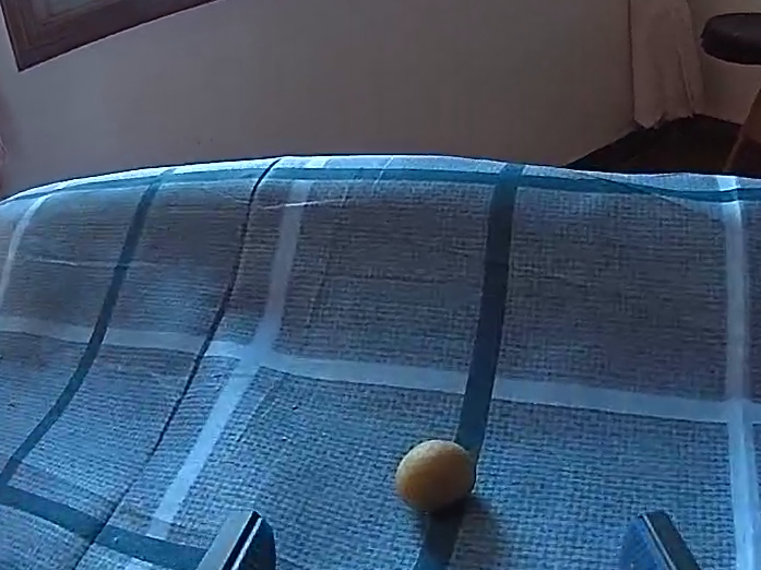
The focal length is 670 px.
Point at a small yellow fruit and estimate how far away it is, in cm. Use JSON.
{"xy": [433, 475], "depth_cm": 22.5}
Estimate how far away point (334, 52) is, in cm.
135.3
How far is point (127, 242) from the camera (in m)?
0.35
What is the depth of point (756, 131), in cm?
175.9
